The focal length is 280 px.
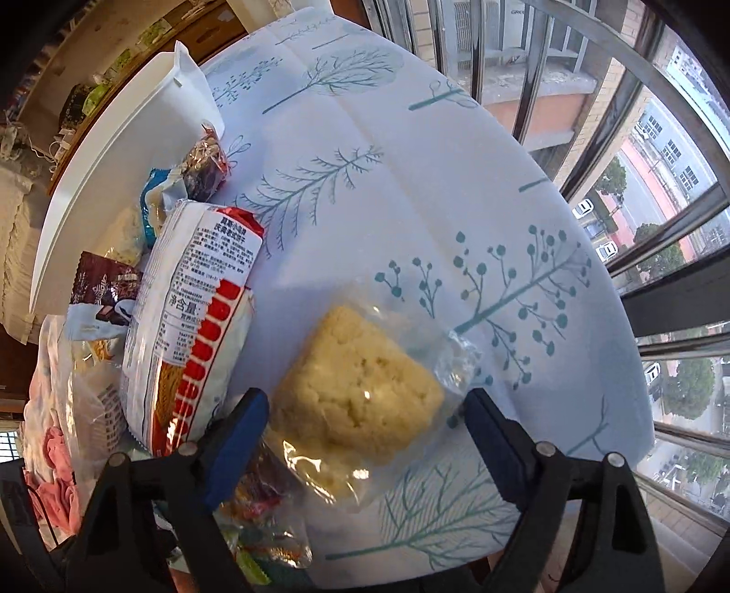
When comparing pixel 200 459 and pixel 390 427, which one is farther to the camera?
pixel 390 427

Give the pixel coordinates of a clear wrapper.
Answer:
(356,388)

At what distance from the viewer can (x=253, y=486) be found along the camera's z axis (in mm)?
113

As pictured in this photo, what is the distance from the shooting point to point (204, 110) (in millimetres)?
148

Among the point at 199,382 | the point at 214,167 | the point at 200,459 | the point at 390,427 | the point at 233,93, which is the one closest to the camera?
the point at 200,459

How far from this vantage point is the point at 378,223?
14.1 cm

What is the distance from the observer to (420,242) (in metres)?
0.134

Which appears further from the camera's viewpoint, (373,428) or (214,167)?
(214,167)

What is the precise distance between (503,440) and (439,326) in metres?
0.062

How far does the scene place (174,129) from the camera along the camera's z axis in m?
0.138

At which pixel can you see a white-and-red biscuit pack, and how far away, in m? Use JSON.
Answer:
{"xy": [196, 319], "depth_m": 0.122}

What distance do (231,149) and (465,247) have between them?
19.8 cm

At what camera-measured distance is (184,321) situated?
4.62 inches

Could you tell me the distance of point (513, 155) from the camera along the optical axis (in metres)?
0.129

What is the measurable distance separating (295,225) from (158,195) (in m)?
0.097

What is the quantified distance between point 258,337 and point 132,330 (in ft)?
0.274

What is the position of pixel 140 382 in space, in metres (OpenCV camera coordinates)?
(-0.126, 0.039, 0.116)

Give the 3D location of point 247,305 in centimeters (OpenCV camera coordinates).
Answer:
(-6.5, -0.5, 14.5)

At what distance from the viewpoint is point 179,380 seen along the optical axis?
0.119 meters
